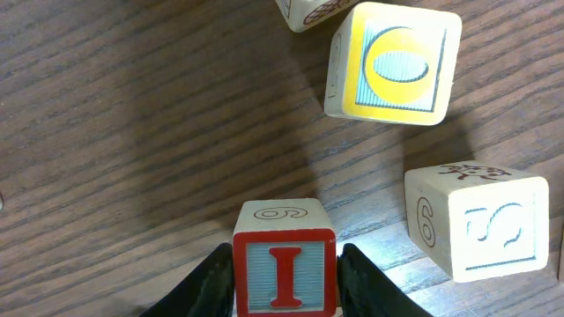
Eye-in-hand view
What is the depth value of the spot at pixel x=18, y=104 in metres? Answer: approximately 0.103 m
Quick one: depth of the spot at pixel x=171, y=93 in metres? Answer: approximately 0.104 m
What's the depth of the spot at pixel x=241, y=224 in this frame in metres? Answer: approximately 0.086 m
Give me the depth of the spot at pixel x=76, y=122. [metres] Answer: approximately 0.105 m
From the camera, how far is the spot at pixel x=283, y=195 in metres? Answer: approximately 0.111 m
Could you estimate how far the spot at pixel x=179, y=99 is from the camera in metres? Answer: approximately 0.105 m
